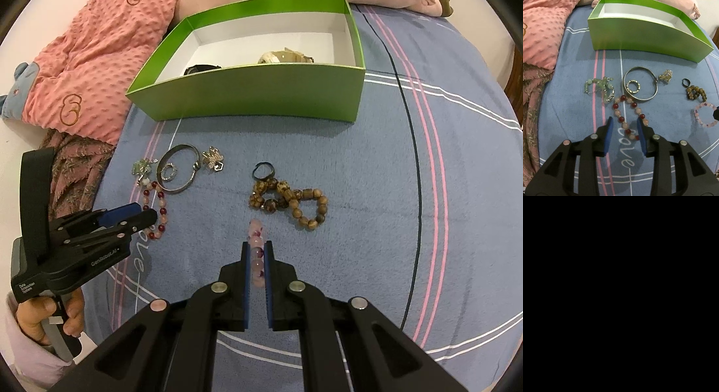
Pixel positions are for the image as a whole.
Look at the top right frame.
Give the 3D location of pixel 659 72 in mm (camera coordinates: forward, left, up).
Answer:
(157, -72, 47)

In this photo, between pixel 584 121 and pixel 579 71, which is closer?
pixel 584 121

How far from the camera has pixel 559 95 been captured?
130 millimetres

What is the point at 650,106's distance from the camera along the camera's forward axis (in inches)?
5.48

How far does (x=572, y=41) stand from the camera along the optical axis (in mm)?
164

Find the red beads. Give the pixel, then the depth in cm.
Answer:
[622, 119], 13.0 cm

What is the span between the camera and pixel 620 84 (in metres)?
0.14

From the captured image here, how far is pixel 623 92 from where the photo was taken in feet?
0.47

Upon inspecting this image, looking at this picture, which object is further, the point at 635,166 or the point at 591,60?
the point at 591,60

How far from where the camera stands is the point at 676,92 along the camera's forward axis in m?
0.15

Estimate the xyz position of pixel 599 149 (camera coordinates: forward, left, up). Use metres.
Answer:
(0.068, 0.019, -0.043)

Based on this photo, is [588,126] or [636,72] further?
[636,72]

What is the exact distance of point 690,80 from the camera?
161 millimetres

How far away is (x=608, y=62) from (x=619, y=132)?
0.384 ft

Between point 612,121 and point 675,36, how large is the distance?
0.17 metres

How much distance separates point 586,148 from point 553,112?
104 millimetres

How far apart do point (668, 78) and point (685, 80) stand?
2.23 inches

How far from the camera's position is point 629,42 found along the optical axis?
0.14m
